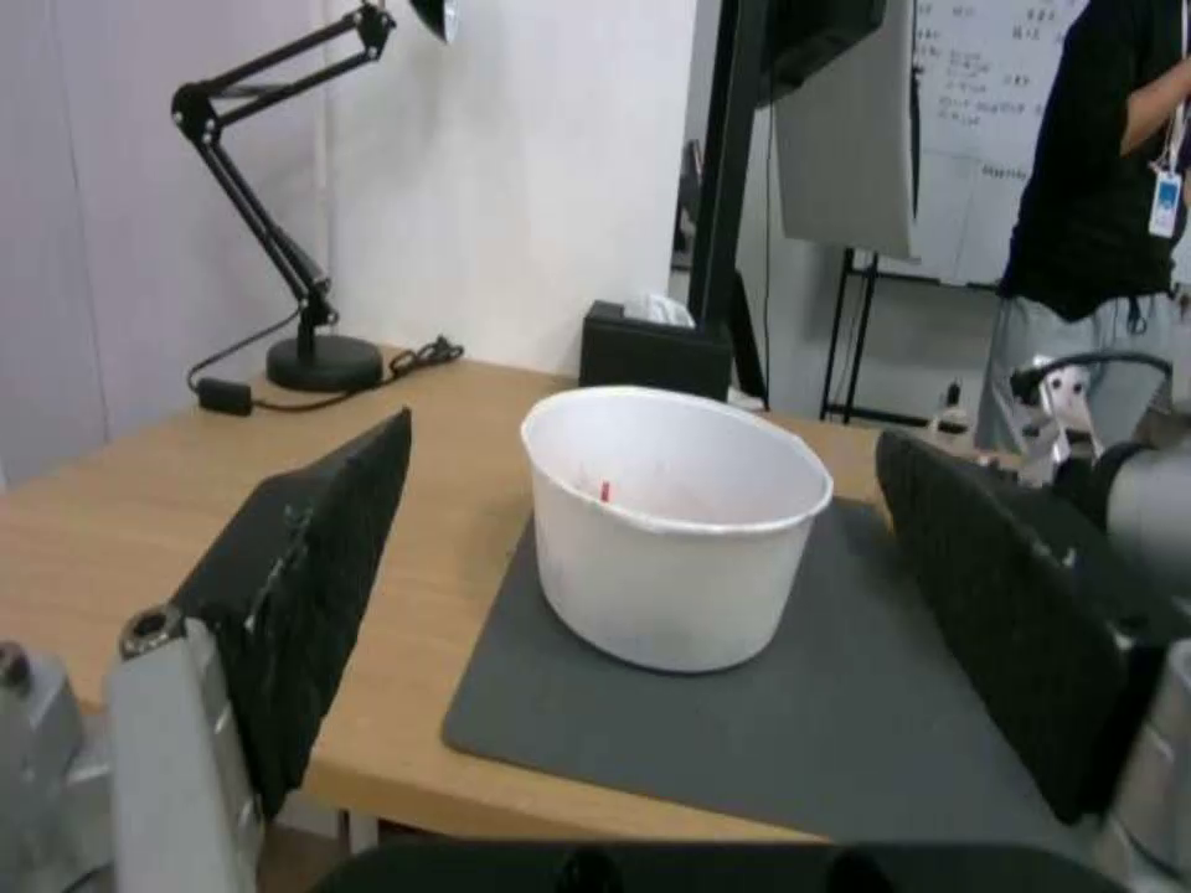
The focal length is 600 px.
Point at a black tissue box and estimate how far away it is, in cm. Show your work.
Pixel: (654, 351)
Edges: (580, 342), (731, 358)
Span in pixels = √((731 − 580)² + (358 − 342)²) = 152 px
True span ≈ 19.9 cm
Distance = focal length × true span ÷ span in pixels = 600 × 19.9 ÷ 152 = 78.6 cm
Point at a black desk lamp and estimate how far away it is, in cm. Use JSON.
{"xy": [325, 362], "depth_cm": 78.1}
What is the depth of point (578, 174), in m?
0.881
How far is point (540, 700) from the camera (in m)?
0.382
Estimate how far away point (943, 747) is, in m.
0.374
